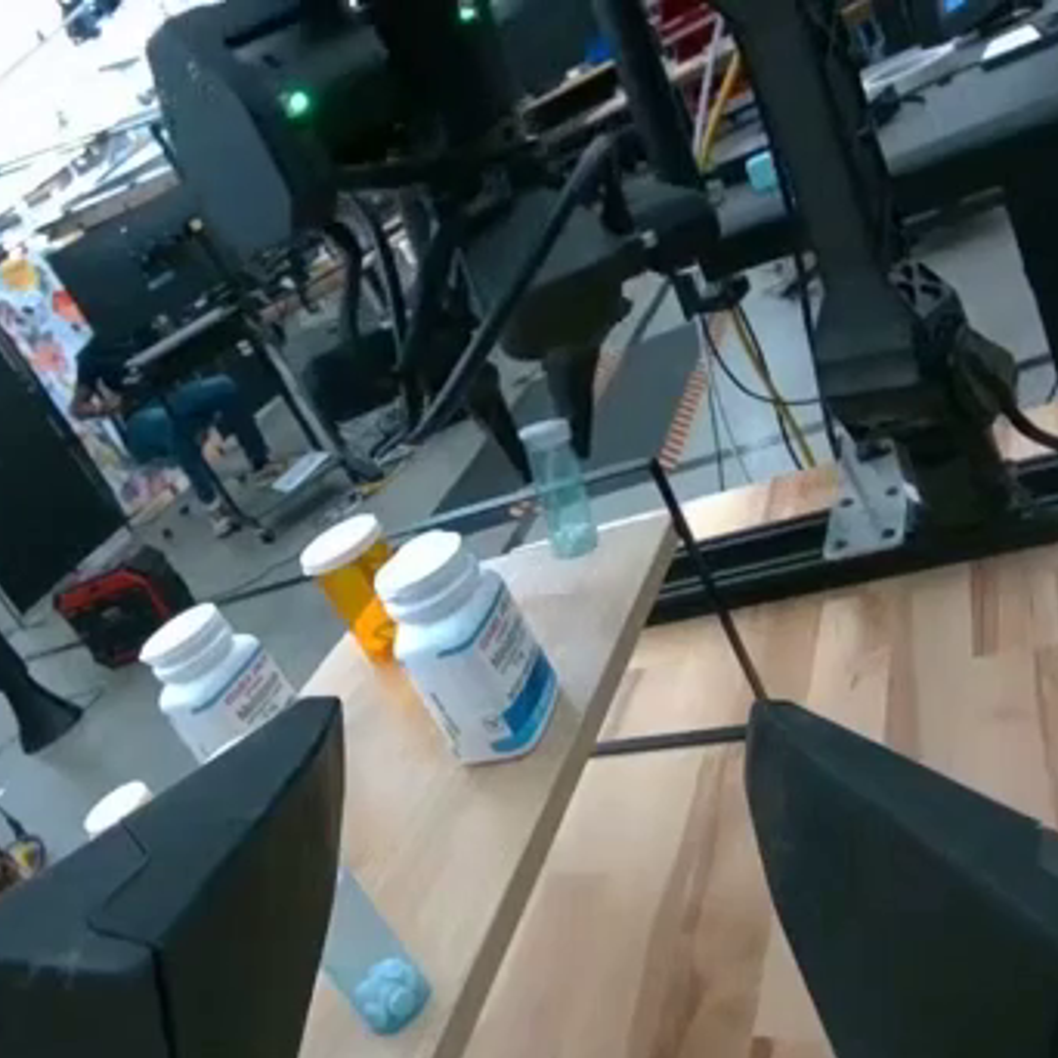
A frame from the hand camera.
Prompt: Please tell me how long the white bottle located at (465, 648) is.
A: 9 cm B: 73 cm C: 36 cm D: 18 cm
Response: A

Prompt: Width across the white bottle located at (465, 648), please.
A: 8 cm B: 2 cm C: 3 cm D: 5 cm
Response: D

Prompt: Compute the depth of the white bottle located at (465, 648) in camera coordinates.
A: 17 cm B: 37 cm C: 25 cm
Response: B

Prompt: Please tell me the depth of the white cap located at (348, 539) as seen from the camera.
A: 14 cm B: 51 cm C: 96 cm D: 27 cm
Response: B

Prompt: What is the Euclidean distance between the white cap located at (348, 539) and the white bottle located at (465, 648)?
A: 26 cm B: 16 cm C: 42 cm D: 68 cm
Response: B

